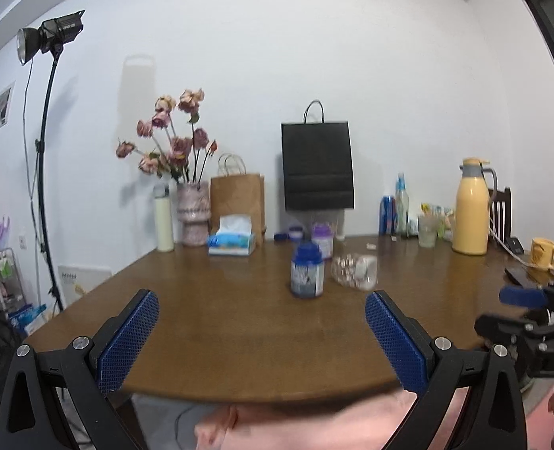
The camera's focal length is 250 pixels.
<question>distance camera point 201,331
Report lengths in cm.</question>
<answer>around 33.4cm</answer>
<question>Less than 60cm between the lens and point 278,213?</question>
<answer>no</answer>
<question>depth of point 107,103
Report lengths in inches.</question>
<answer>around 33.7in</answer>
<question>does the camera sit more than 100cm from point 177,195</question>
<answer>no</answer>
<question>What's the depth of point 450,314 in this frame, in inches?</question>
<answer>around 12.7in</answer>
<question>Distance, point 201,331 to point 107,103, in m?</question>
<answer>around 1.139m</answer>
